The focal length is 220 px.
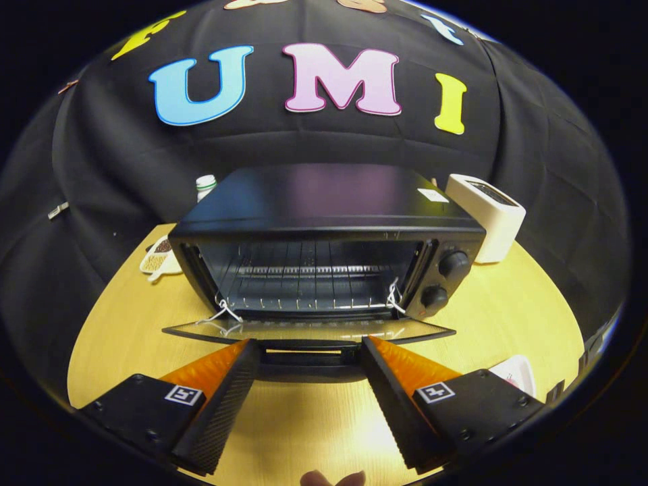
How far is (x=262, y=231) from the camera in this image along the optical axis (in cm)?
18.0

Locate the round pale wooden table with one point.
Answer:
[503, 317]

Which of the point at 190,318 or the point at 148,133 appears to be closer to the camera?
the point at 190,318

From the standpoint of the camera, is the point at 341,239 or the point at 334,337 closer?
the point at 341,239

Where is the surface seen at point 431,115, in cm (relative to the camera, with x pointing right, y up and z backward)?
(38.4, 51.6, -58.4)

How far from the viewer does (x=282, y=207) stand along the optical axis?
0.212 m

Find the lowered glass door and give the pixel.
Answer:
(307, 329)

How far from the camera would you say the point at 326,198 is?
0.749 ft

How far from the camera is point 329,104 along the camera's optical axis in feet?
1.757

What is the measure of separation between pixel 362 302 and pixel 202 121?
2.282 ft

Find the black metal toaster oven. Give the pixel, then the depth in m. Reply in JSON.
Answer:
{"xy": [327, 229], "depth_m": 0.181}

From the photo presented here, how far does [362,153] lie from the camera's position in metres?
0.659

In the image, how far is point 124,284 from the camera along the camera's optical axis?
326 mm

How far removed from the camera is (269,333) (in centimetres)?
27.8

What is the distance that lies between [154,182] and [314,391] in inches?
31.62

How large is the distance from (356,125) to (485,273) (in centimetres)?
58.7

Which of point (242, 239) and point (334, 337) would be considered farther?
point (334, 337)

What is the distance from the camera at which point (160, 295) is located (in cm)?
31.7

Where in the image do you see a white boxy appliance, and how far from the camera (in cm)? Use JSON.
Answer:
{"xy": [489, 212], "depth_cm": 36.0}

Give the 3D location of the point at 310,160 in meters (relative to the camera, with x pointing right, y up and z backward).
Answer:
(-0.039, 0.297, -0.653)

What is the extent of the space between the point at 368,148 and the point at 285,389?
0.736 m
